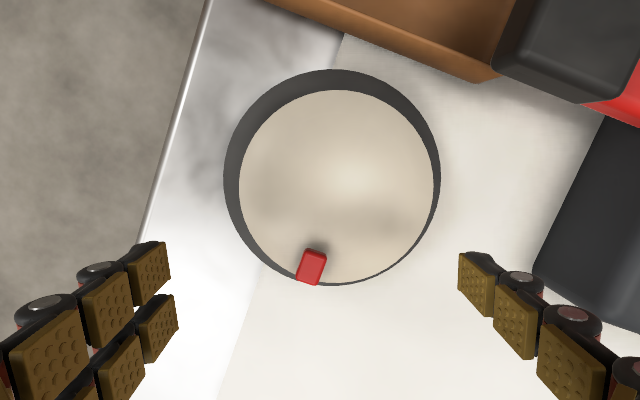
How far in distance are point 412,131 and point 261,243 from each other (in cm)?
12.5

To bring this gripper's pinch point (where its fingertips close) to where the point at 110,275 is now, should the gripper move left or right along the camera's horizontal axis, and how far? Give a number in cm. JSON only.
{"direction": "left", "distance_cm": 7.3}

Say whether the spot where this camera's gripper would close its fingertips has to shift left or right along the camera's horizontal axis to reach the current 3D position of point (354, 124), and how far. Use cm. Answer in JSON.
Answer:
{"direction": "right", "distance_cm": 2.4}

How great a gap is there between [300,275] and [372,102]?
120 mm

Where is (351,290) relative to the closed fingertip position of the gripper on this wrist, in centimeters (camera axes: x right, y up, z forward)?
(2.8, -3.9, 12.7)

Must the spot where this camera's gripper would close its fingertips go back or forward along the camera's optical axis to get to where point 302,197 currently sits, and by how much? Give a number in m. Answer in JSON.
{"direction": "forward", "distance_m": 0.063}

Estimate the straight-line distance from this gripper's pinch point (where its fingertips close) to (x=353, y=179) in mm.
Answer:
82

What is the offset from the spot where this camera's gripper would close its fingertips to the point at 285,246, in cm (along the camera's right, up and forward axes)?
(-2.1, 0.5, 7.0)

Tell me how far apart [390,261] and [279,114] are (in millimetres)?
124

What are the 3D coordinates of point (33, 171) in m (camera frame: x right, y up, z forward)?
(-0.970, 0.096, 1.193)

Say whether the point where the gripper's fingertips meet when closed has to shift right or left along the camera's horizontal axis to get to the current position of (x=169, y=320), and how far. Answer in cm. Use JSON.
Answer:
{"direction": "left", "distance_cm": 6.6}

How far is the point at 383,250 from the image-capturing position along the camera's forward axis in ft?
0.778

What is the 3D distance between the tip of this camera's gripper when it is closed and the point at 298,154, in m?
0.088

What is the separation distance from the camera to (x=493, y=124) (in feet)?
0.889

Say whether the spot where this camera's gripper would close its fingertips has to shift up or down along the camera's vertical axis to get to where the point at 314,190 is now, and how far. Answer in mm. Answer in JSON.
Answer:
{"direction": "up", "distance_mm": 42}

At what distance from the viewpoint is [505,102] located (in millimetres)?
268

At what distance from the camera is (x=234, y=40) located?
0.269m

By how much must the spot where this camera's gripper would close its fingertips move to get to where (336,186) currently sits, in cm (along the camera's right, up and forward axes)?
(1.3, 4.5, 6.2)

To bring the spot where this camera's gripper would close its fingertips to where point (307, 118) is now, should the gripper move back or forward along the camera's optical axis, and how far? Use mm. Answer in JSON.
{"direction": "forward", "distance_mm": 56}

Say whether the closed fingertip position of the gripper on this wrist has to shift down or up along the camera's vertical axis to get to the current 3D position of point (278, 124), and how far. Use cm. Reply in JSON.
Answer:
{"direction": "up", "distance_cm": 8.4}
